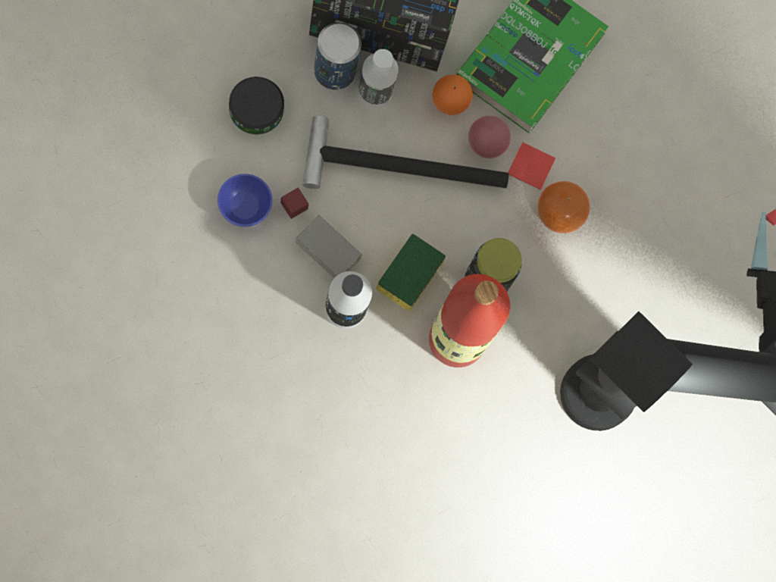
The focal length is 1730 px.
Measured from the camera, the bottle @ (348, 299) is 8.2 feet away.
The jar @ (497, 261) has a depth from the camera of 8.3 feet.
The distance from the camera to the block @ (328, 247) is 8.6 feet.
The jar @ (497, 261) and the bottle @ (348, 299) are 0.7 feet apart.
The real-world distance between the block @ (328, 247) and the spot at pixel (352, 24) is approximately 1.1 feet.
